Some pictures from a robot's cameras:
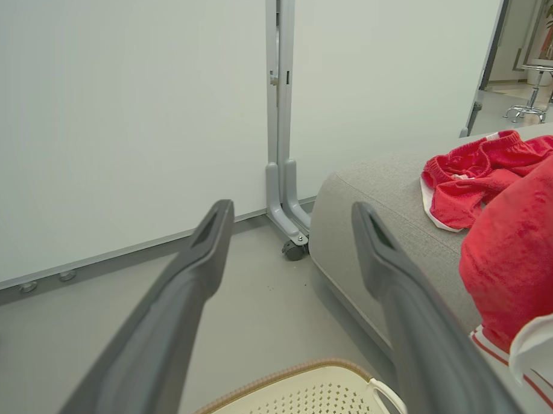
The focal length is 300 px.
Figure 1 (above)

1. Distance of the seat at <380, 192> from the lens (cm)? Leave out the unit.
51.9
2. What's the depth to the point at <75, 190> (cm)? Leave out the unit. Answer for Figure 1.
66.7
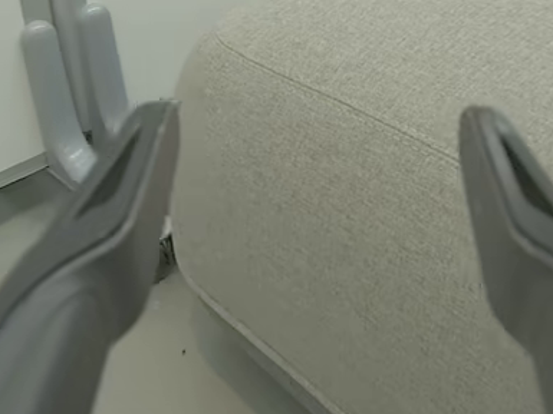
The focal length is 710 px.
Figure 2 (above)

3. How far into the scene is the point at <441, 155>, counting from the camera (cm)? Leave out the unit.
37.1
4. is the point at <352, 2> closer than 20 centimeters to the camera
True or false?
False
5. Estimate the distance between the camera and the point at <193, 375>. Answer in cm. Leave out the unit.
67.0
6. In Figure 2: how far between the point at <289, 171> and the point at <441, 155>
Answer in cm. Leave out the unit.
10.2
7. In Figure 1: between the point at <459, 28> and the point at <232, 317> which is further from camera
point at <459, 28>
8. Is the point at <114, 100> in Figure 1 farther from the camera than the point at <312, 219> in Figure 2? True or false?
True
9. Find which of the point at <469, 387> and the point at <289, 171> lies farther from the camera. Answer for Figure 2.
point at <289, 171>
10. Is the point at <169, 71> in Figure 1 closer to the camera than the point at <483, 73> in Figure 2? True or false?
False
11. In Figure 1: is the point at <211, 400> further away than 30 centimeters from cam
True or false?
True
